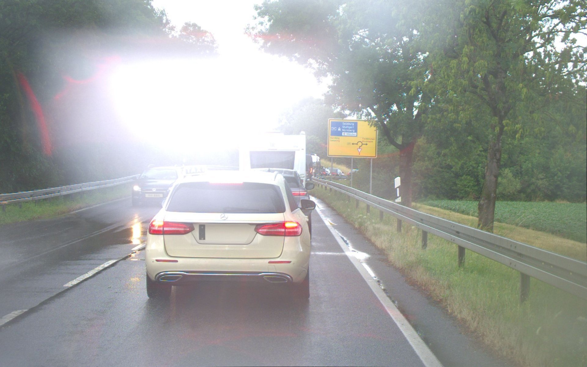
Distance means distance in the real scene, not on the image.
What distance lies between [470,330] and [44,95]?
97.6 ft

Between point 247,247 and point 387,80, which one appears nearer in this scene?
point 247,247

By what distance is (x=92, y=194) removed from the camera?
41759mm

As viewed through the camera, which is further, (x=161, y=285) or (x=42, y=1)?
(x=42, y=1)

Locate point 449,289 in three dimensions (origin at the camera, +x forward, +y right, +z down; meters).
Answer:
(12.64, 1.91, 1.32)

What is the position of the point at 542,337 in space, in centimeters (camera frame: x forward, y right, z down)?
(876, 210, 131)

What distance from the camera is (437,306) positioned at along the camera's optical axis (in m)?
11.7

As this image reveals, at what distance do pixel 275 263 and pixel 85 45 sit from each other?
96.5 feet

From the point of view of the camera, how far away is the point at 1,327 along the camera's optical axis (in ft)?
32.7

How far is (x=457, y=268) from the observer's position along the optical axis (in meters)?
15.3

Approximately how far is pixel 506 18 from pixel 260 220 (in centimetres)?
2025

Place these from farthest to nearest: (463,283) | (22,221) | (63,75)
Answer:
(63,75) → (22,221) → (463,283)

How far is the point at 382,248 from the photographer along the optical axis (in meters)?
20.4

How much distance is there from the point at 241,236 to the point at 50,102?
2807 centimetres

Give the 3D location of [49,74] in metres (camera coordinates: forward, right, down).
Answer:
(37.01, -8.53, -3.69)

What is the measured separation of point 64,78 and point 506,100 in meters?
17.0

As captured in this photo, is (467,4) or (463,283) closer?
(463,283)

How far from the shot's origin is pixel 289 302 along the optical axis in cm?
1116

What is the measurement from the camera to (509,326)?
9.79 m

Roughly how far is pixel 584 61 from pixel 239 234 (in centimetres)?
2012

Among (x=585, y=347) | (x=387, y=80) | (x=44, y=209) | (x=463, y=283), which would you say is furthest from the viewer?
(x=387, y=80)

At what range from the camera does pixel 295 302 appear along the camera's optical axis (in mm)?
11270

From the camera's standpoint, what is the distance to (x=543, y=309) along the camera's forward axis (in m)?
10.8
